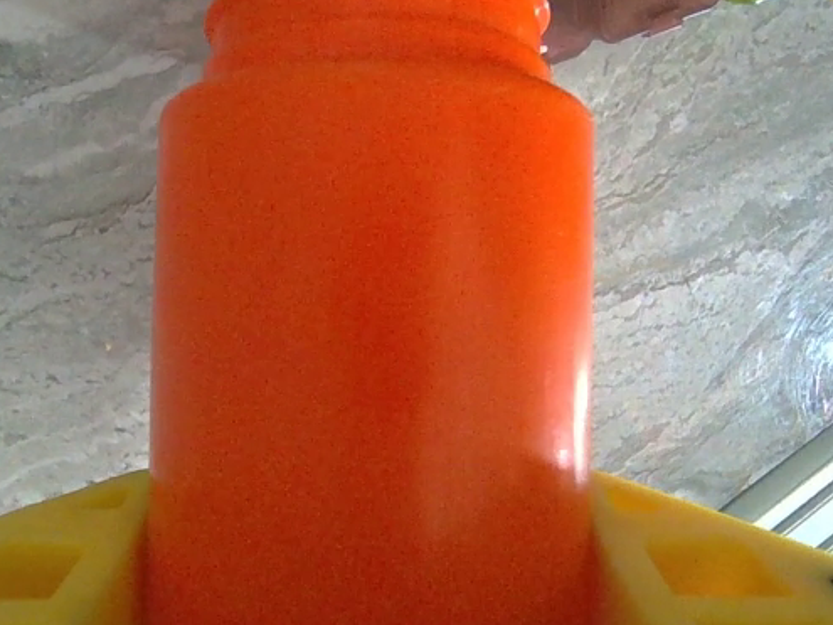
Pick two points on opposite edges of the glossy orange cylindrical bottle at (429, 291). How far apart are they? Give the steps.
True span ≈ 4.6 cm
Edge pixels: (157, 291), (589, 291)
Span in pixels = 589 - 157 = 432 px
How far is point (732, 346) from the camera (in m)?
0.191
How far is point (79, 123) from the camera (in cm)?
11.4
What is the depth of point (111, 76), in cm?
11.3
